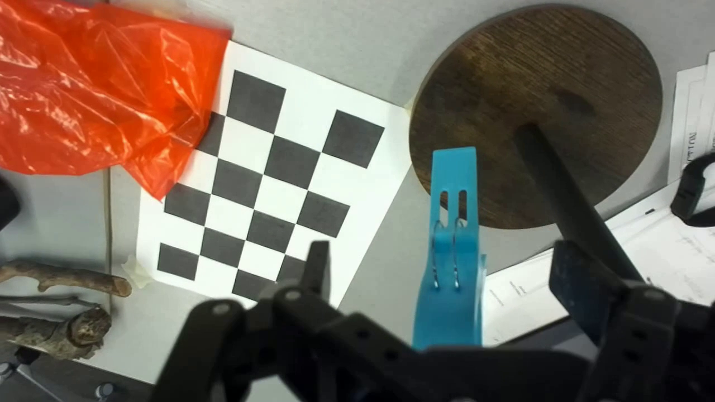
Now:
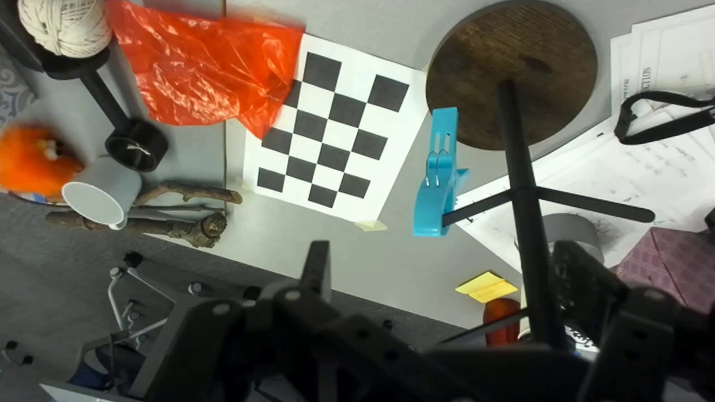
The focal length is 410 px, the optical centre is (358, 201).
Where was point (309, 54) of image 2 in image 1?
[237, 74]
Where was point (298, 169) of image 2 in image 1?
[217, 247]
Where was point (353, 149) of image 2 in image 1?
[299, 221]
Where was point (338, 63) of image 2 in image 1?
[281, 91]
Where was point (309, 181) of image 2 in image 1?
[234, 265]
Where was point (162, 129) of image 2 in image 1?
[12, 181]
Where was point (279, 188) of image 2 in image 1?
[190, 275]
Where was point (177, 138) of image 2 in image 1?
[35, 195]
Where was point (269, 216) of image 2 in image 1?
[175, 314]
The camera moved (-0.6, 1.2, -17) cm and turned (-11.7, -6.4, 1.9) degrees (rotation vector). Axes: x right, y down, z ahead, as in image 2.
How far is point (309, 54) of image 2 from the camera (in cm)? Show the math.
In image 1: (237, 74)
Lens distortion: small
Without the rotation = (237, 74) rotated by (11.7, 6.4, -1.9) degrees = (271, -16)
Shift in y = -16 - 54 = -70 px
Pixels from centre = -16 - 201 = -217 px
Depth = (focal length * move down - pixels from centre * move ahead) / shift = (410 * 1.2 - (-217) * (-17)) / (-70) = (492 - 3689) / (-70) = -3197 / (-70) = 45.7 cm
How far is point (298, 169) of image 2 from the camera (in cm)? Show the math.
In image 1: (217, 247)
Lens distortion: small
Without the rotation = (217, 247) rotated by (11.7, 6.4, -1.9) degrees = (267, 167)
Shift in x = 267 - 298 = -31 px
Pixels from centre = 267 - 358 = -91 px
Depth = (focal length * move right - pixels from centre * move ahead) / shift = (410 * (-0.6) - (-91) * (-17)) / (-31) = (-246 - 1547) / (-31) = -1793 / (-31) = 57.8 cm
